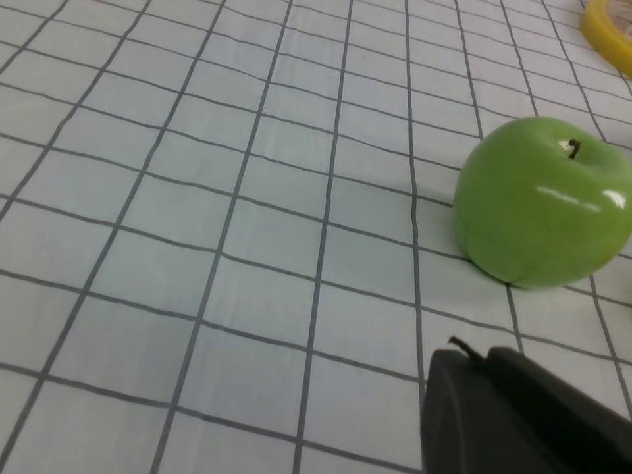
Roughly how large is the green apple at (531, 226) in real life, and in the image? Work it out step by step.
Physical size ≈ 7.8 cm
Edge pixels: (502, 280), (585, 132)
Size in the image = √((585 - 502)² + (280 - 132)²) = 170 px
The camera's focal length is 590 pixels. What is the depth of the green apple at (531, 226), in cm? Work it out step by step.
Depth = focal length · physical size / size in the image = 590 · 7.8 / 170 = 27.1 cm
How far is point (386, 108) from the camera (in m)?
0.387
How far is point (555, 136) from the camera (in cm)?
27.2
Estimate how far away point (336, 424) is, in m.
0.224
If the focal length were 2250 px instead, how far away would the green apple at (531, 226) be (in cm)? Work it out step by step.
Depth = focal length · physical size / size in the image = 2250 · 7.8 / 170 = 103.2 cm
